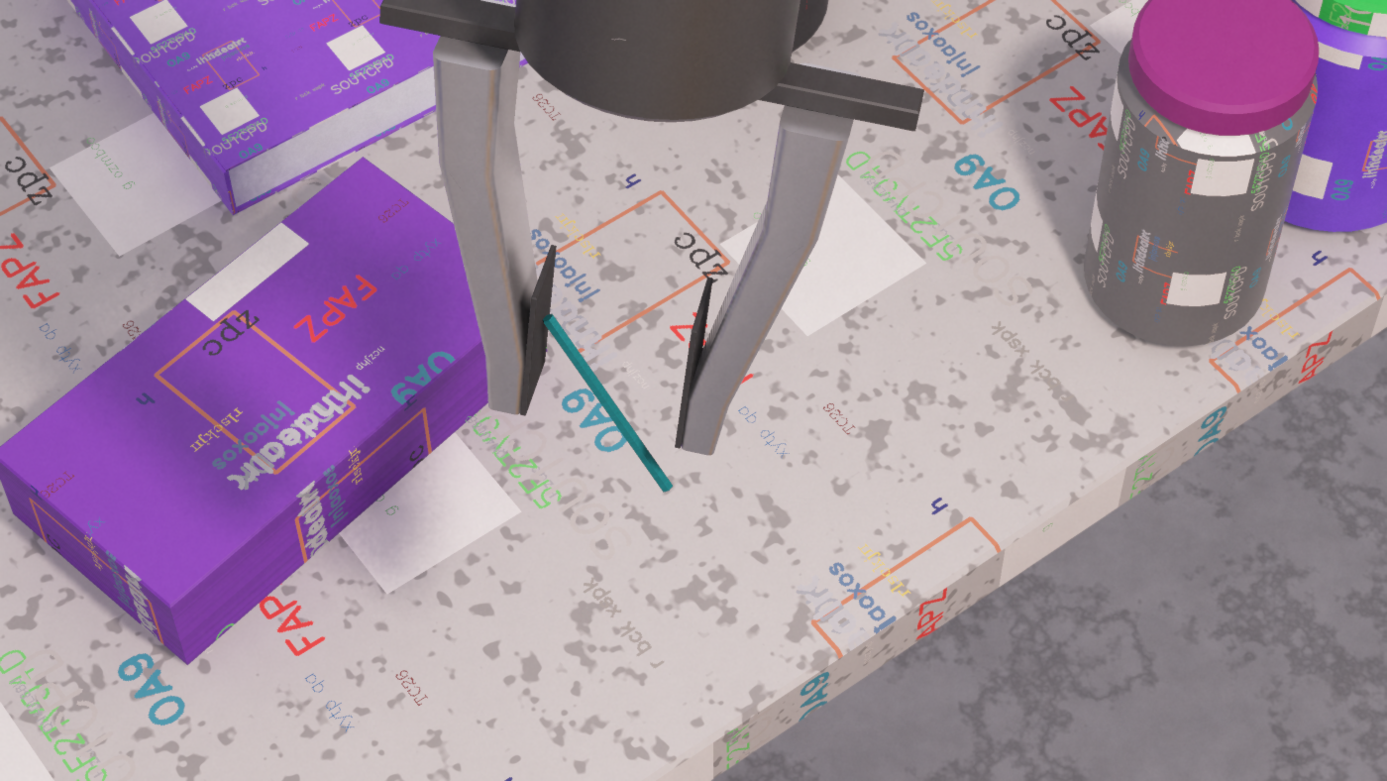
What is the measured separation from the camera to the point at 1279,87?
3.014 feet

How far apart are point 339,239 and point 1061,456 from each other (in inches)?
10.46

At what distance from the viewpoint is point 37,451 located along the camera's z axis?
3.122 ft

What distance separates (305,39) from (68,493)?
22.2 cm

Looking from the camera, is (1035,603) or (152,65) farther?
(1035,603)

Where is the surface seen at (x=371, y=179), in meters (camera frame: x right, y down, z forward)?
(-0.116, -0.076, 1.018)

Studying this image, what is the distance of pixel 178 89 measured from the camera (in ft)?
3.48

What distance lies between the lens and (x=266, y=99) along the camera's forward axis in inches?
41.63

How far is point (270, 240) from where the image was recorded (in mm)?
1003

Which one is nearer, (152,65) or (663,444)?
(663,444)

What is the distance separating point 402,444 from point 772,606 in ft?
0.46

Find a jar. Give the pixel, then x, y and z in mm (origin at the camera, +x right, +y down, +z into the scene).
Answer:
(1200,166), at (167, -74, 934)

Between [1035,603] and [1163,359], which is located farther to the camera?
[1035,603]

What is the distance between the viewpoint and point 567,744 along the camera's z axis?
3.055 feet

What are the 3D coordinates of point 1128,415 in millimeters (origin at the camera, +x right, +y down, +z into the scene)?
(154, 9, 1005)

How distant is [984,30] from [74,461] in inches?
15.55

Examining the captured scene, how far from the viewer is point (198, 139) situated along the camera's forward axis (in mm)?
1048

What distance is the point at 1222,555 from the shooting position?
1962 mm
